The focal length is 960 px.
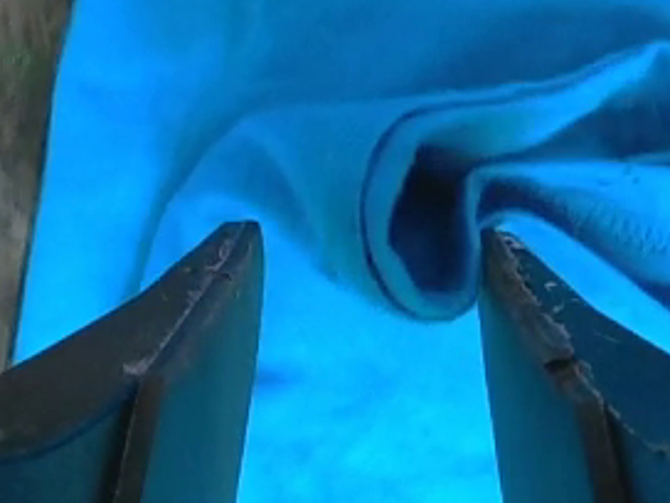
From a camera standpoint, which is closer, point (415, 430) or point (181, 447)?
point (181, 447)

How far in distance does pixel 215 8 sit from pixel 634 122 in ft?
0.253

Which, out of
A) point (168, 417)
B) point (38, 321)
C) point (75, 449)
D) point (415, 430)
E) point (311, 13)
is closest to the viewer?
point (75, 449)

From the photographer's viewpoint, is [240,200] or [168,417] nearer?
[168,417]

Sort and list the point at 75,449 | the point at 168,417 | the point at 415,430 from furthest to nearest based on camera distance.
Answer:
1. the point at 415,430
2. the point at 168,417
3. the point at 75,449

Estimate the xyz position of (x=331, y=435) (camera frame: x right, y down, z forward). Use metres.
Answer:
(-0.001, 0.036, 0.200)

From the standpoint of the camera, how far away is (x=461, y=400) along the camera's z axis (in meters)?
0.203

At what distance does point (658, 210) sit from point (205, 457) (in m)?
0.097

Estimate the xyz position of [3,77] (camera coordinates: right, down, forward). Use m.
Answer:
(-0.055, -0.029, 0.161)

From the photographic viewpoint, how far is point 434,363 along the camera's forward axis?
19.7cm

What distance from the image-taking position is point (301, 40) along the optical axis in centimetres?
16.0

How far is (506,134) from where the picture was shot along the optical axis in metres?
0.158

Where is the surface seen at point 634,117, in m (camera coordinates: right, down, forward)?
(0.054, -0.024, 0.169)

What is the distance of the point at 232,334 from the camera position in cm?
13.0

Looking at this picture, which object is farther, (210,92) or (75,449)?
(210,92)

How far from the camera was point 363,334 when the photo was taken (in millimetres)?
191

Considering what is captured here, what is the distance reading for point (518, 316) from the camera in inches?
4.57

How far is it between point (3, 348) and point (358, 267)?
0.073 m

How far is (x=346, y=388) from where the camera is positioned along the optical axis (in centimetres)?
19.6

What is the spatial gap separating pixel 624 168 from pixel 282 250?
6.3cm

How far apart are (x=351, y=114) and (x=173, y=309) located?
6.0 centimetres

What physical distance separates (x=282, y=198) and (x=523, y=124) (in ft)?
0.144

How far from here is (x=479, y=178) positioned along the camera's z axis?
0.522 feet
